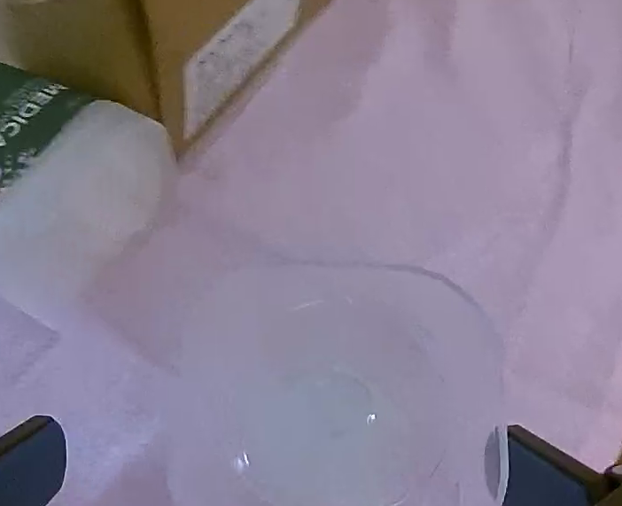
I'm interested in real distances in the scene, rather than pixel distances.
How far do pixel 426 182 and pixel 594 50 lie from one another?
0.111 m

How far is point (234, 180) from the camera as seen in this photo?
8.36 inches

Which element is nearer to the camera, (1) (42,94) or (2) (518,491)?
(2) (518,491)

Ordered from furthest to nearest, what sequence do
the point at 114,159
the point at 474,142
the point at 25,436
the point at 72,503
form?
the point at 474,142 → the point at 114,159 → the point at 72,503 → the point at 25,436

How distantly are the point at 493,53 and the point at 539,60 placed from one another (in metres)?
0.019

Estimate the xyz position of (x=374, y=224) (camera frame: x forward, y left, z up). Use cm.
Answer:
(20.4, -2.0, 0.9)

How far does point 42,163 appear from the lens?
168 mm

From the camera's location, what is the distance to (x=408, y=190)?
21.2 cm

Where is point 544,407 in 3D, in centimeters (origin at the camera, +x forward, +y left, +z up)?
(17.3, -6.6, -4.3)

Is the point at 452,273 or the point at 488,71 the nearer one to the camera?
the point at 452,273

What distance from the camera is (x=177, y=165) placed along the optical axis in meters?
0.213

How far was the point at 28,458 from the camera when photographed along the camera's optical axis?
10.6cm

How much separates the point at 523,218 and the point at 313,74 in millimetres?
93

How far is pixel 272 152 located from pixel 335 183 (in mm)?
24

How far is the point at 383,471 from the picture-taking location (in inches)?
5.39

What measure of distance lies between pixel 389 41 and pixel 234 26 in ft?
0.249

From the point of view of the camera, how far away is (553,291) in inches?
7.60

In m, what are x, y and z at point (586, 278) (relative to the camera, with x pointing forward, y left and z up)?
(0.196, -0.087, -0.008)

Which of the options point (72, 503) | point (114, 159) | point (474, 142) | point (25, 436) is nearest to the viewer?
point (25, 436)

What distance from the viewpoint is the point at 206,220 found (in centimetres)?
20.4

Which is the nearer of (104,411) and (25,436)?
(25,436)

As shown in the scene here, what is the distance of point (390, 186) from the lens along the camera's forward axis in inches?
8.37

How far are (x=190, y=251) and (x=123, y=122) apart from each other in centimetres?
4.4
